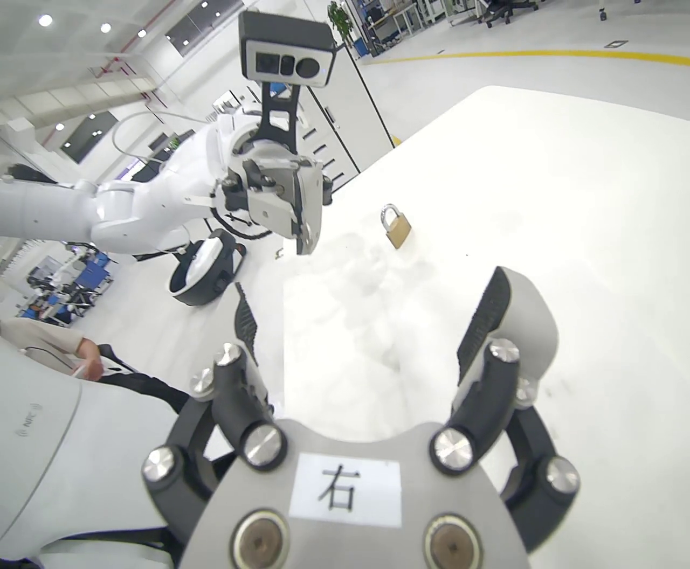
Determine whether the small brass padlock at 397,226 is located at a distance greater than 6 inches from the camera. -> yes
Taking 30 inches as the threshold, is the point at 512,145 beyond it from the camera? -> no
What's the as-the-crow-flies distance from the point at 621,296 to the small brass padlock at 397,226? Measure in inches. -> My estimate is 9.8 inches.
If I'm looking through this camera, how far away is the point at 469,11? Measure in inches. -> Approximately 160.0 inches.
Range to the point at 449,243? Measure in inches. -> Close to 13.2 inches.
What's the distance to the point at 270,466 from the camera position? Measure in inches. -> Roughly 2.1 inches from the viewpoint.
distance from camera to the point at 326,77? Measure in inches. -> Looks like 7.7 inches.
From the camera's point of view, which is nearer: the point at 200,67 or the point at 621,296? -> The nearer one is the point at 621,296.
